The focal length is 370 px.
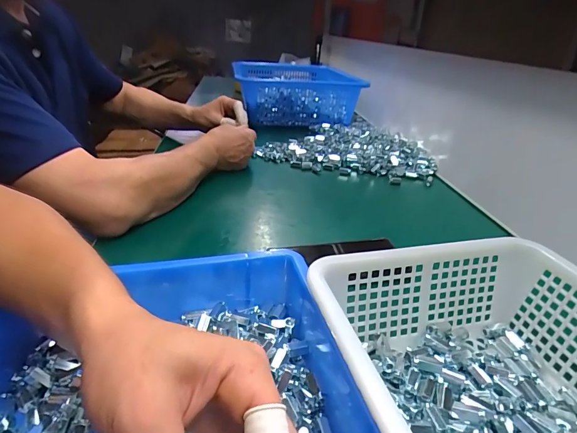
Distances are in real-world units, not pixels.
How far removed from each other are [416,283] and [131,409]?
0.841 ft

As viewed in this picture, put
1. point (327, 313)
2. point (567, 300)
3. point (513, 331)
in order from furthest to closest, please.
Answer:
point (513, 331) → point (567, 300) → point (327, 313)

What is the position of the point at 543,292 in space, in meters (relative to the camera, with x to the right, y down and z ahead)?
(0.228, 0.068, 0.331)

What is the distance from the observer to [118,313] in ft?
0.609

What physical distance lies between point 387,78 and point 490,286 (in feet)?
2.355

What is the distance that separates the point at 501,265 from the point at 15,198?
0.415 metres

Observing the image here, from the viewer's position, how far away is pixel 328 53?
1.619 meters

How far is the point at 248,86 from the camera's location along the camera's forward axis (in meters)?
0.960

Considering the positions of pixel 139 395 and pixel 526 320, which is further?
pixel 526 320

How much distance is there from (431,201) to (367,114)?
57.4cm

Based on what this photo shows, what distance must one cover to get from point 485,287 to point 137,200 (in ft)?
1.320

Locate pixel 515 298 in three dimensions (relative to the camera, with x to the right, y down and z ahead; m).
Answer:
(0.214, 0.077, 0.350)

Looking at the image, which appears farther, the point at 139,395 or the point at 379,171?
the point at 379,171

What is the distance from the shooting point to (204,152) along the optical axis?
1.993ft

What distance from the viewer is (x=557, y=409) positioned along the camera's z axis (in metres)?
0.282

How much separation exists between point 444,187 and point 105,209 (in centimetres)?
54.7

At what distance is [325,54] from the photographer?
1645 millimetres

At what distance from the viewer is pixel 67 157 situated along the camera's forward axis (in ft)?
1.426

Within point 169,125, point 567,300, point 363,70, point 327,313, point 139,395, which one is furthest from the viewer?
point 363,70

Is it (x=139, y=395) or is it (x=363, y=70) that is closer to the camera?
(x=139, y=395)

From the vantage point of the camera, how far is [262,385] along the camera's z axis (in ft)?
0.527

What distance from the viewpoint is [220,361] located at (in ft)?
0.540

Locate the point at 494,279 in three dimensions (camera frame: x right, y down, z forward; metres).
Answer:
(0.196, 0.060, 0.353)
